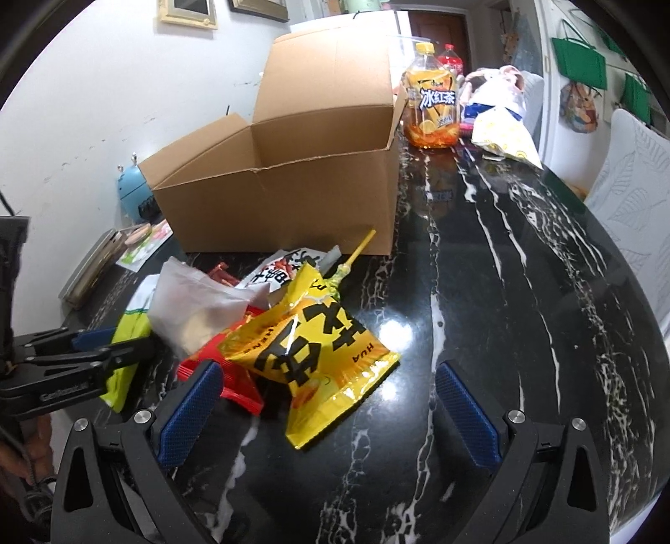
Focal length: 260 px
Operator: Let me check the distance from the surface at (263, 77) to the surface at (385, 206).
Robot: ~39.9 cm
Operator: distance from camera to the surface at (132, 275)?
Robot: ~26.6 cm
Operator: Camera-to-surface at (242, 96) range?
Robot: ~65.3 cm
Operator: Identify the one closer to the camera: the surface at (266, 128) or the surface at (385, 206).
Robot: the surface at (385, 206)
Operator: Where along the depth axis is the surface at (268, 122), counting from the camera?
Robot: ~34.9 cm
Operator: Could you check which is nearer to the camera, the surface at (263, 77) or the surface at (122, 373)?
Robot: the surface at (122, 373)
